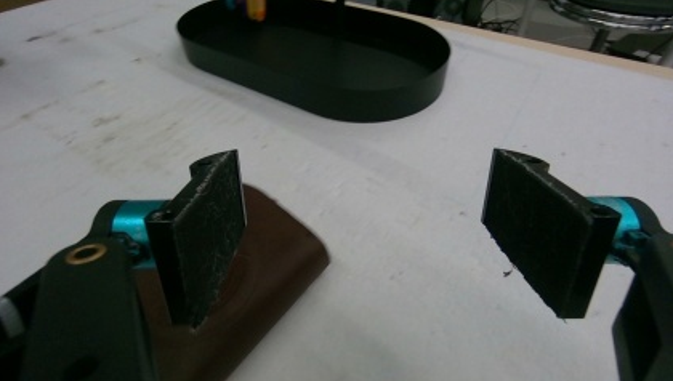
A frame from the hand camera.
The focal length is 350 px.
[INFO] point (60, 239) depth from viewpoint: 0.207 metres.
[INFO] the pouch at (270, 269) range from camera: 0.157 metres.
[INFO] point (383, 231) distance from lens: 0.204 metres.
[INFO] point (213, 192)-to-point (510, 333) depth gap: 0.072 metres.
